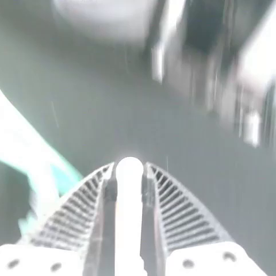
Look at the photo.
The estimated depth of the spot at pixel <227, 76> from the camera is 141.7cm.
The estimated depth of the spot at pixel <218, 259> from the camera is 7.5cm.
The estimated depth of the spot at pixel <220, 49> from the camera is 133.3cm.
